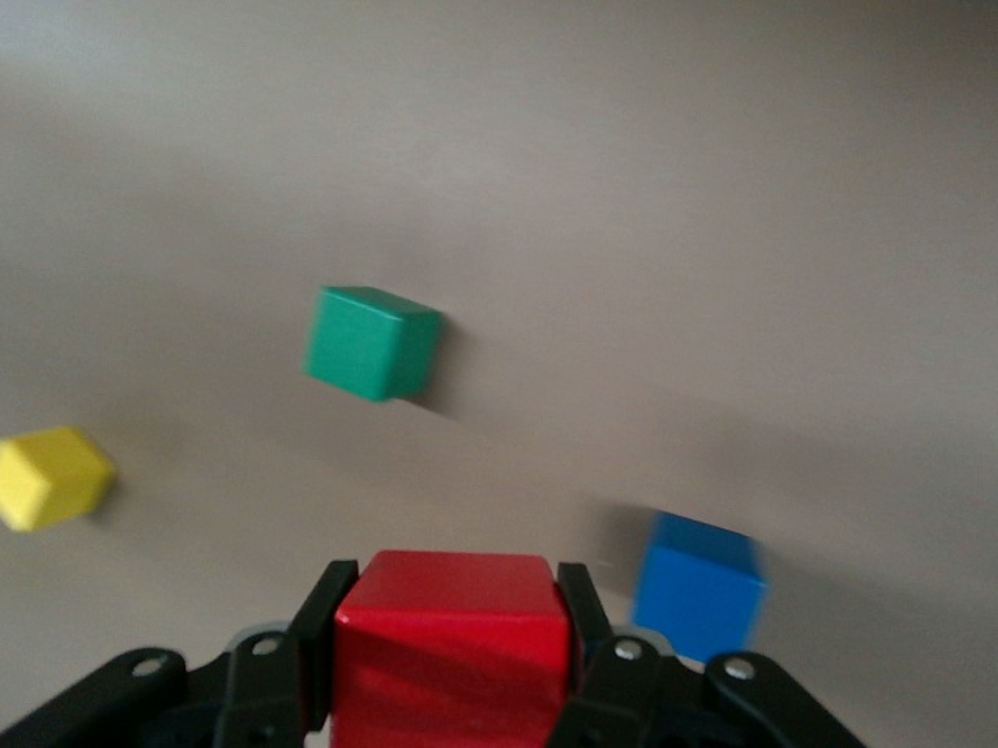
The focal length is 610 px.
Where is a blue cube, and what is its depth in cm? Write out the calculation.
Pixel: (699, 585)
Endpoints: (640, 573), (758, 609)
Size in the image = √((758 - 640)² + (609 - 573)²) = 123 px
Real size ≈ 5.2 cm
Depth = focal length × real size / size in the image = 610 × 5.2 / 123 = 25.8 cm
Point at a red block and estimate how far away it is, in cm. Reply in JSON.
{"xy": [452, 655], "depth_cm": 13.2}
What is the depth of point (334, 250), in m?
0.36
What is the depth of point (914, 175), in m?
0.27
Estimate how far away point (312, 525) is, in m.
0.39
